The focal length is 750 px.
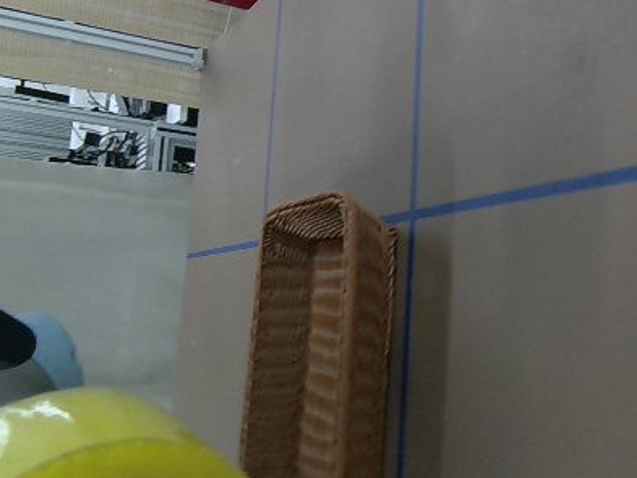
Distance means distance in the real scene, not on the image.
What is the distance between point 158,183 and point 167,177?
1.26 inches

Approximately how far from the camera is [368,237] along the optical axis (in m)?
0.71

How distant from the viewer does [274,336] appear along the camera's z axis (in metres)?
0.89

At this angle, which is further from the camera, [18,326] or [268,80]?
[268,80]

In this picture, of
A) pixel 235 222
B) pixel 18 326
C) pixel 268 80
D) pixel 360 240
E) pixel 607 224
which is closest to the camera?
pixel 18 326

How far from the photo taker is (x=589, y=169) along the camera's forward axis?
1.681ft

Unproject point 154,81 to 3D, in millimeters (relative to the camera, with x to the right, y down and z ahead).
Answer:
(-427, -412, 1966)

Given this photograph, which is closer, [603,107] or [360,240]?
[603,107]

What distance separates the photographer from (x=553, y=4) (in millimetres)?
557

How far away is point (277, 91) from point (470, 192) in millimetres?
517

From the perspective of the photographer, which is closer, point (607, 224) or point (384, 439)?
point (607, 224)

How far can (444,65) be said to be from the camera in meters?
0.69

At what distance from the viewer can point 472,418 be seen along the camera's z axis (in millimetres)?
610

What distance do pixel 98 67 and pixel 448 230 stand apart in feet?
4.88

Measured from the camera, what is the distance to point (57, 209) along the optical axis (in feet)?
6.27

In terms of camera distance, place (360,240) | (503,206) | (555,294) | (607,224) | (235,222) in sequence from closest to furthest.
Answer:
(607,224), (555,294), (503,206), (360,240), (235,222)

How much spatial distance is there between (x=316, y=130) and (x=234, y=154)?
33.2 cm

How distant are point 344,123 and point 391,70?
0.366ft

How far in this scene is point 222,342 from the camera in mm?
1208

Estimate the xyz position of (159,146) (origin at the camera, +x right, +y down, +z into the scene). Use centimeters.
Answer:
(-43.7, -25.6, 208.3)

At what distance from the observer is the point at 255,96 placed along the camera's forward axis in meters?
1.17

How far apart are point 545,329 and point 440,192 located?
0.606 feet

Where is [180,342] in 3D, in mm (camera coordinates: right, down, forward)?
(-254, 191, 1421)
